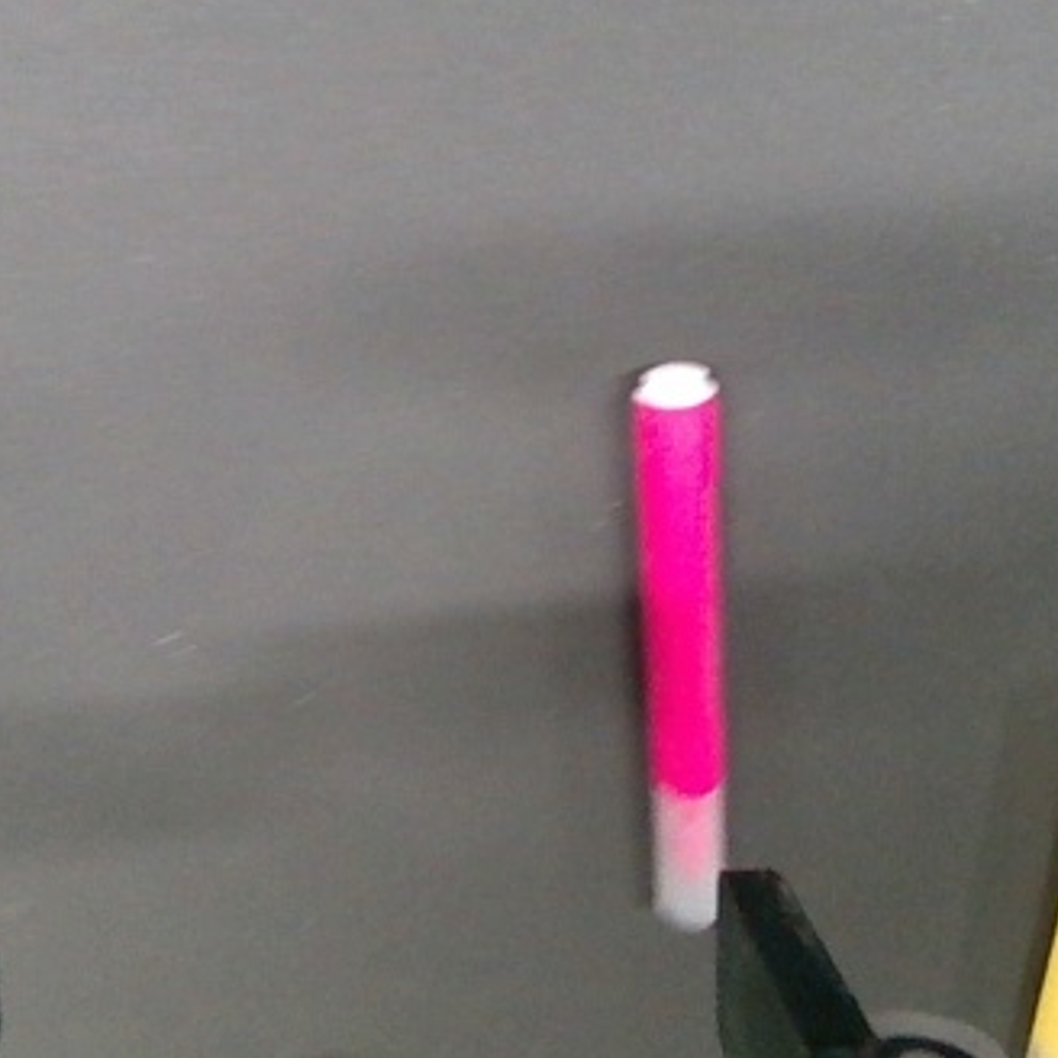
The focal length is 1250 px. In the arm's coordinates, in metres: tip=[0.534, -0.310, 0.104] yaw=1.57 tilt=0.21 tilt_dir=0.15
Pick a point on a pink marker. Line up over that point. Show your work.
Pink marker: at (675, 420)
Spot straight below the gripper: (374, 617)
Gap right in the picture ≈ 0.062 m
Gap up in the picture ≈ 0.046 m
Picture right, in the arm's axes = (cos(yaw), sin(yaw)) = (cos(1.57), sin(1.57)) = (0.001, 1.000)
Picture up, in the arm's axes = (-sin(yaw), cos(yaw)) = (-1.000, 0.001)
Move = gap right × picture right + gap up × picture up = 0.062 × (0.001, 1.000) + 0.046 × (-1.000, 0.001) = (-0.046, 0.062) m
Target = tip + move = (0.534, -0.310) + (-0.046, 0.062) = (0.488, -0.248) m
Distance to move = √((-0.046)² + 0.062²) = 0.077 m
Lined up to begin with (within 0.02 m)? 0.077 ≥ 0.02, so no
